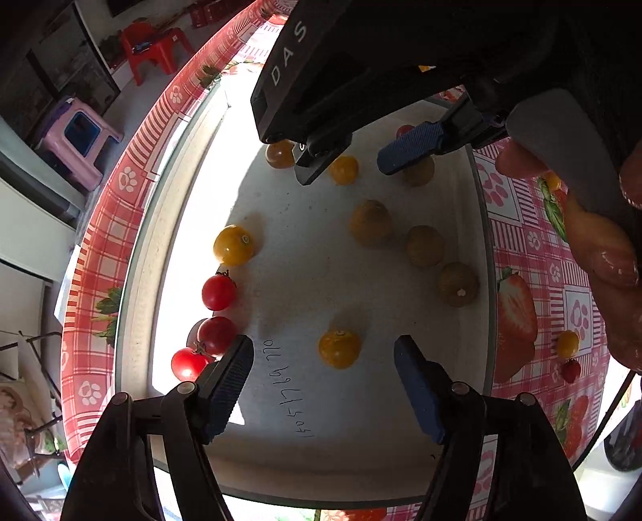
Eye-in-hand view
1. depth from camera for the point at (x=253, y=250)
[metres] Round it.
The camera sees the point at (x=253, y=250) at a depth of 0.14 m.
2. distance from camera to the point at (x=235, y=358)? [metres] Round it.
The z-distance from the camera to the point at (x=235, y=358) is 0.09 m.
3. depth from camera for the point at (x=220, y=143)
[metres] Round it.
The distance between the lens and the point at (x=220, y=143) is 0.17 m.
